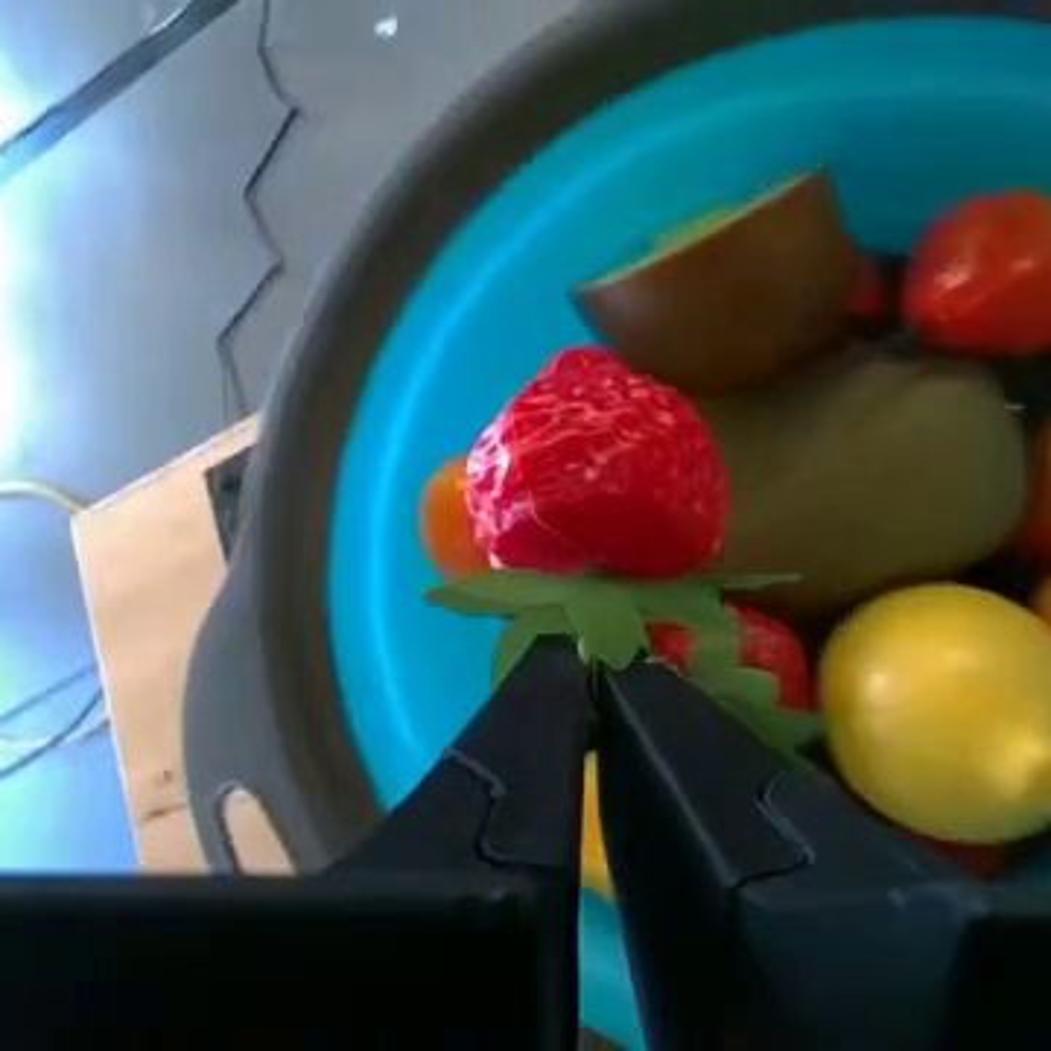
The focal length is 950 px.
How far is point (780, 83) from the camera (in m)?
0.169
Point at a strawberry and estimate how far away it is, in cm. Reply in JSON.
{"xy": [599, 477], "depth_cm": 10.7}
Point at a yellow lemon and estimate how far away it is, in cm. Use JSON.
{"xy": [967, 710], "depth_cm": 14.7}
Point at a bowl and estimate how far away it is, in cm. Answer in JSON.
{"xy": [430, 439], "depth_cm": 20.1}
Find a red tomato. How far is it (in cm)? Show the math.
Location: (999, 264)
Edges: (998, 194), (998, 354)
Apparent span = 354 - 194 = 160 px
Actual span ≈ 2.8 cm
Distance from the camera = focal length · actual span / apparent span = 950 · 2.8 / 160 = 16.6 cm
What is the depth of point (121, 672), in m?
0.475
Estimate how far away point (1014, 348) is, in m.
0.167
